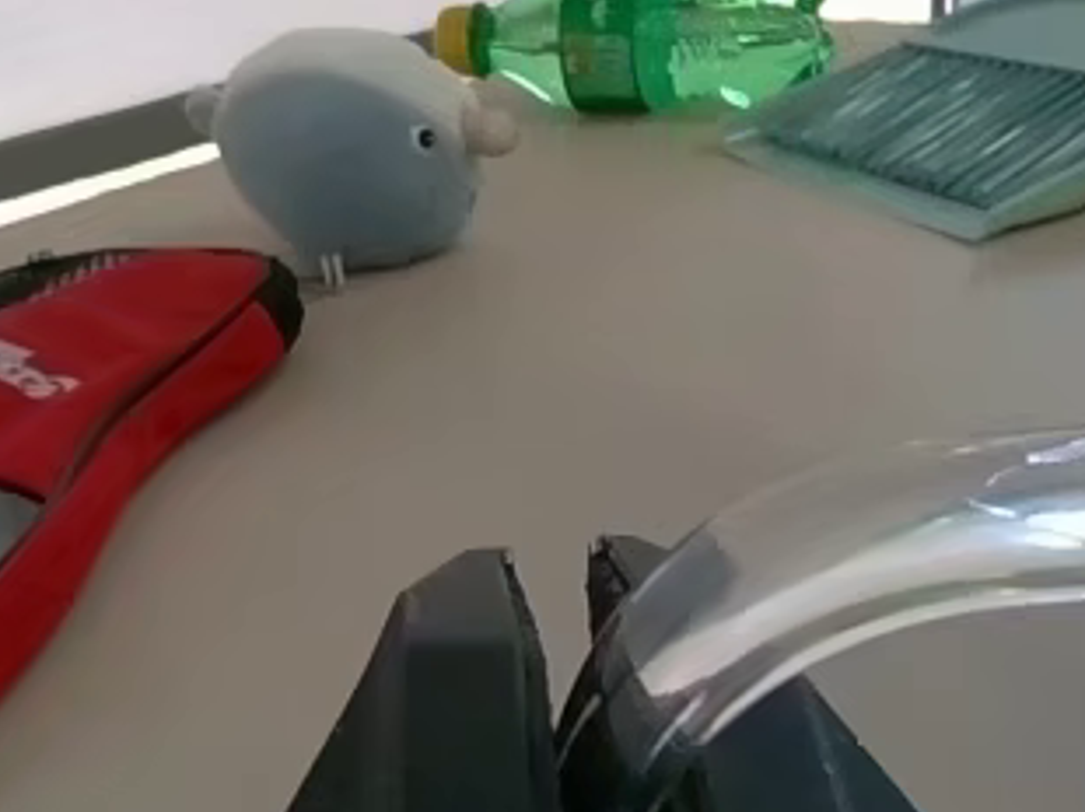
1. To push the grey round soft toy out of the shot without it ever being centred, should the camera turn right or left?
Right
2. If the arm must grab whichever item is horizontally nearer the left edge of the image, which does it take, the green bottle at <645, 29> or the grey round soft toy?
The grey round soft toy
